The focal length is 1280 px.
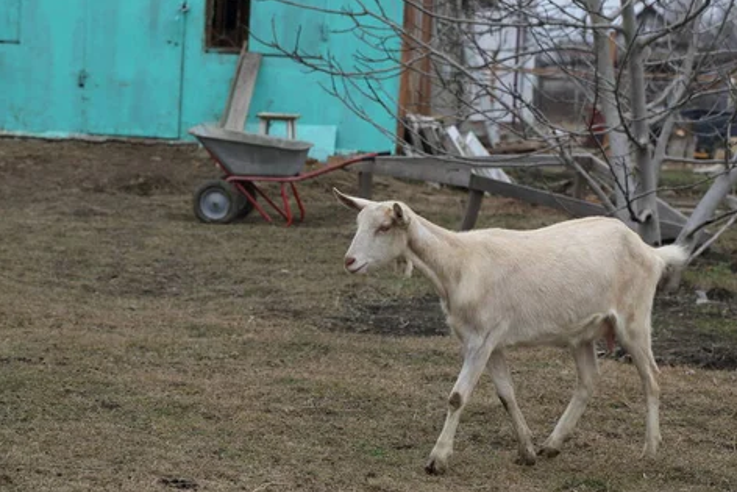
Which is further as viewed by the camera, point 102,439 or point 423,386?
point 423,386

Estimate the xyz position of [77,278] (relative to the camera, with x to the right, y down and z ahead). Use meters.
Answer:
(-2.34, 0.26, 10.30)

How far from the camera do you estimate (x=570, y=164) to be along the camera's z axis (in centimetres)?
852

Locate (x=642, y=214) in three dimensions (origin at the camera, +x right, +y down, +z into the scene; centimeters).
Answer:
(193, -22, 901)

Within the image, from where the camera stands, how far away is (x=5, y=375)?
6.82 meters

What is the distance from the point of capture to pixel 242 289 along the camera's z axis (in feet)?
33.6

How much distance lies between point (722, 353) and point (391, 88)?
10.1m

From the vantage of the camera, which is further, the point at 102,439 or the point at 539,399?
the point at 539,399

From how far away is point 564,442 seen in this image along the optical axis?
624 cm

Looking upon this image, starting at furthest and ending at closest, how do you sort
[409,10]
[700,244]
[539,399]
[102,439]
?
[409,10], [700,244], [539,399], [102,439]

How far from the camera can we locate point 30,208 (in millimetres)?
14284

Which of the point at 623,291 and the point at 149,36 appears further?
the point at 149,36

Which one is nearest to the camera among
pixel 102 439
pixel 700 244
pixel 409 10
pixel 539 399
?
pixel 102 439

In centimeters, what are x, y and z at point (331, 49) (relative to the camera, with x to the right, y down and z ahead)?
(-52, -277, 1808)

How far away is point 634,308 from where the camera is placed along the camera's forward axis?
6247mm

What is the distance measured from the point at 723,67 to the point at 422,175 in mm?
5618

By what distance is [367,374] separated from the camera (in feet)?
24.8

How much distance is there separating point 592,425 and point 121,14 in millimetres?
12943

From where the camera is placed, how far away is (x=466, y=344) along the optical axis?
229 inches

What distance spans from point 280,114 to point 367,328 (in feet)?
25.7

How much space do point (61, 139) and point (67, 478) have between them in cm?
1370

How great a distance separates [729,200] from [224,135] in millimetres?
7253

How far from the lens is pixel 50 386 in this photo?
6.69 meters
